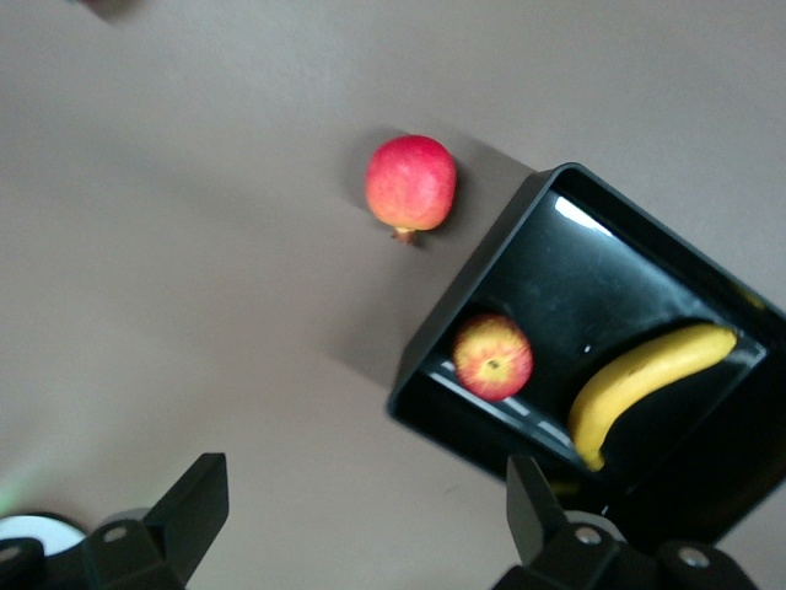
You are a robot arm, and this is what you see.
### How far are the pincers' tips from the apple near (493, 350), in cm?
25.7

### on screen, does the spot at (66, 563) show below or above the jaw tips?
below

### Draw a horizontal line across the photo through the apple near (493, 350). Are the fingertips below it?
yes

